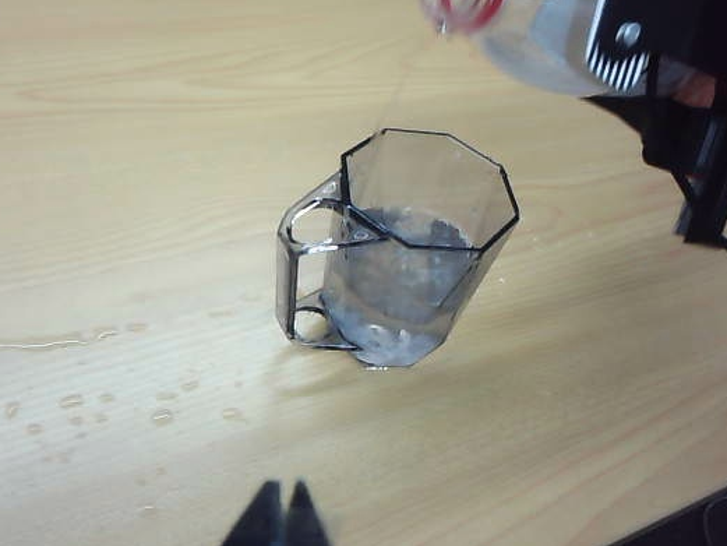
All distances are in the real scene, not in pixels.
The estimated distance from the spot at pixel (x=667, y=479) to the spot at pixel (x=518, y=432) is 7.7 cm.
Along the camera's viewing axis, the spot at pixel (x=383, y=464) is 30.0 cm out.
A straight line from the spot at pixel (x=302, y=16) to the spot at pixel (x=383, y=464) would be 41.7 cm long.
